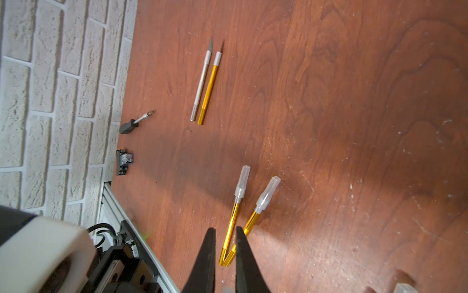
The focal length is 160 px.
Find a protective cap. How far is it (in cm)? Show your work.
Location: (265, 197)
Edges: (256, 212), (278, 177)
Size in pixels = sqrt((278 - 256)^2 + (212 - 177)^2) = 41 px
Actual size ≈ 5.0 cm
Depth = focal length * actual size / size in pixels = 160 * 5.0 / 41 = 19.5 cm
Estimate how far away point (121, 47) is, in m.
0.543
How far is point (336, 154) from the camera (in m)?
0.158
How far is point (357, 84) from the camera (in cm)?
15.0
